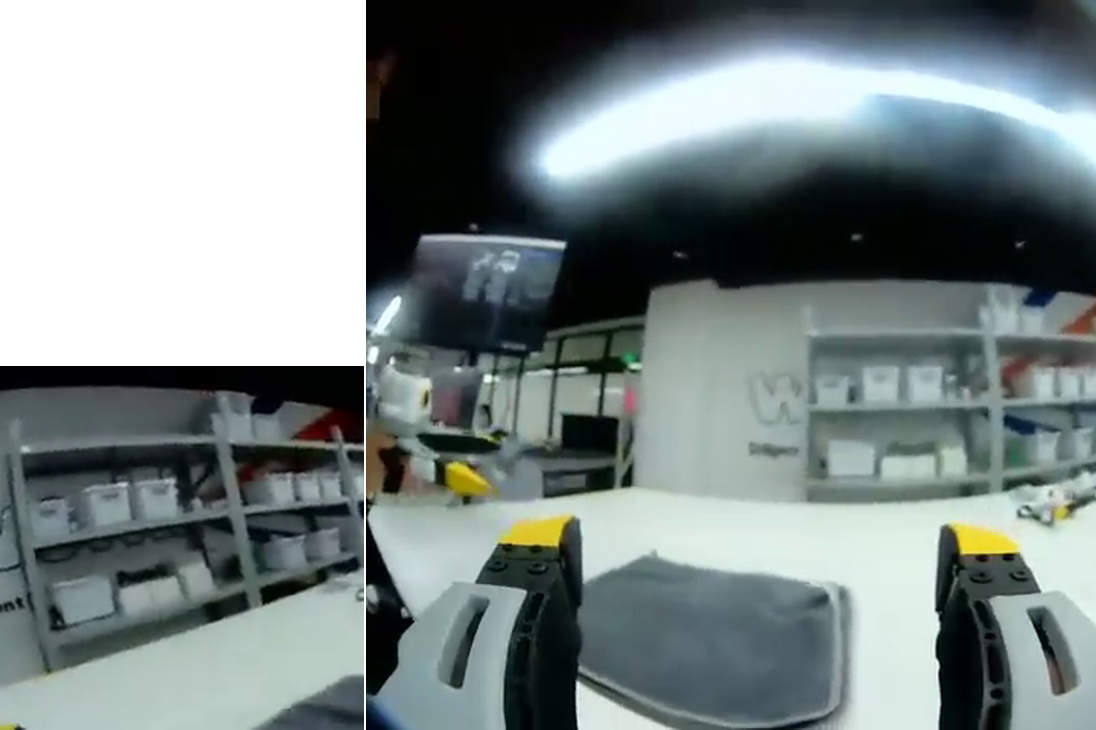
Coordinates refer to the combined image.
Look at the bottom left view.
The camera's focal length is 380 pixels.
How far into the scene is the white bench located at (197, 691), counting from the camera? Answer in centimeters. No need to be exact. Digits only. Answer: 67
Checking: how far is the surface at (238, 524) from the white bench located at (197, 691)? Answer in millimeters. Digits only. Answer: 2179
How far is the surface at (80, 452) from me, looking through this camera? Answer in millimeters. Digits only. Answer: 2385
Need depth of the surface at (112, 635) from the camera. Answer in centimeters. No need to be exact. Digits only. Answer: 277
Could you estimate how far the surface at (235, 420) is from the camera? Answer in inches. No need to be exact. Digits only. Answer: 117
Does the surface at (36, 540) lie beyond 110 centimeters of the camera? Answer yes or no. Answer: yes
